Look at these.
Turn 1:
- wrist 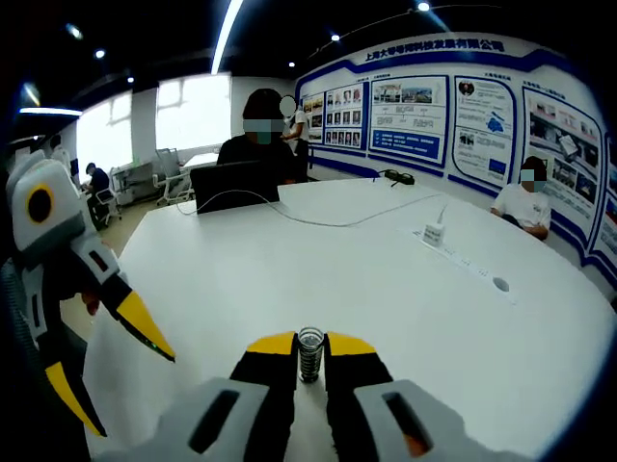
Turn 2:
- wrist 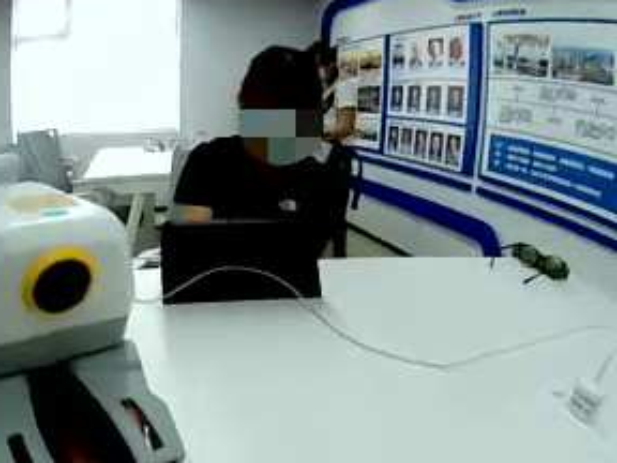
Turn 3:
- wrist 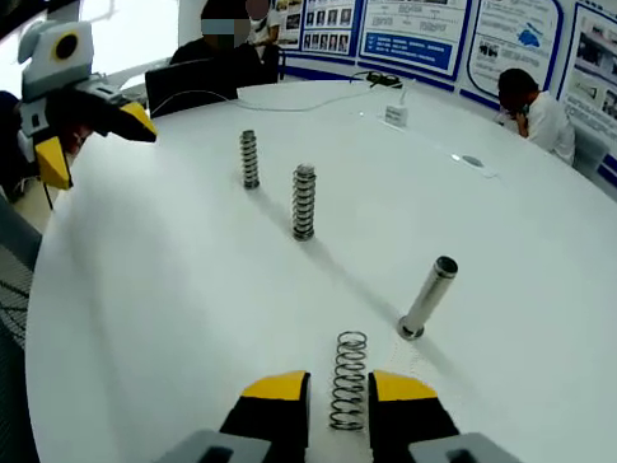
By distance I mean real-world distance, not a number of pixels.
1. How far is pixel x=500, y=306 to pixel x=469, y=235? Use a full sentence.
The distance separating pixel x=500, y=306 and pixel x=469, y=235 is roughly 0.082 m.
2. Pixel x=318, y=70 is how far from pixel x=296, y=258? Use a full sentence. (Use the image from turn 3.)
Going straight from pixel x=296, y=258 to pixel x=318, y=70 covers 3.602 m.
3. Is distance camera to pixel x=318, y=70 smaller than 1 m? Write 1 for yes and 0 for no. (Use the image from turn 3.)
0
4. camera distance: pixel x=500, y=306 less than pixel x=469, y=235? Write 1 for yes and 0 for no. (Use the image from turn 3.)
1
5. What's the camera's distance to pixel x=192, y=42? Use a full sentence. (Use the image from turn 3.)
The depth of pixel x=192, y=42 is 0.829 m.
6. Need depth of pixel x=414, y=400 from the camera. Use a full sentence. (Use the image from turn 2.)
Relative to the camera, pixel x=414, y=400 sits at a depth of 0.420 m.
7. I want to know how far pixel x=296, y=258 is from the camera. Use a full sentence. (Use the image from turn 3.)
Pixel x=296, y=258 sits 0.187 m from the camera.
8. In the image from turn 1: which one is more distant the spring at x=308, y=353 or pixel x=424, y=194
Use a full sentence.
Of the spring at x=308, y=353 and pixel x=424, y=194, the one with the larger depth is pixel x=424, y=194.
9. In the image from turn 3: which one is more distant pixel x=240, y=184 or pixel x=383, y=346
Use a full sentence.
Of pixel x=240, y=184 and pixel x=383, y=346, the more remote from the camera is pixel x=240, y=184.
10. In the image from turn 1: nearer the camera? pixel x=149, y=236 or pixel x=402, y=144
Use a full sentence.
In the depth comparison of pixel x=149, y=236 and pixel x=402, y=144, the closer one is pixel x=149, y=236.
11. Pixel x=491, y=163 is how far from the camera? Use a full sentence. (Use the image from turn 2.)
Looking through the camera, pixel x=491, y=163 is about 2.750 m away.
